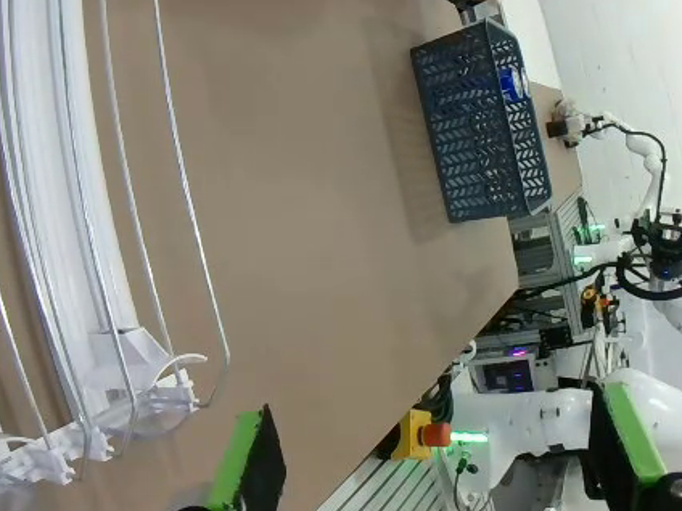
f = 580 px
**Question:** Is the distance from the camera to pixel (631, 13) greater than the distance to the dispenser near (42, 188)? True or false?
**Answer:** true

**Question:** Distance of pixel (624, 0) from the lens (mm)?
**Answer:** I'd say 3925 mm.

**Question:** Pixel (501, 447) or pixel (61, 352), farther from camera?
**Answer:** The farther one is pixel (501, 447).

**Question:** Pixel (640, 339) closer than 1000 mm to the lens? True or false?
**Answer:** false

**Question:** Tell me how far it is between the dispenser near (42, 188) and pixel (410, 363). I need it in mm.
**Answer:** My estimate is 480 mm.

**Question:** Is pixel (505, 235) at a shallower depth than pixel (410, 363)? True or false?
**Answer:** false

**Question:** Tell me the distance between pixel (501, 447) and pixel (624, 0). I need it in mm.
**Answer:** Looks like 4247 mm.

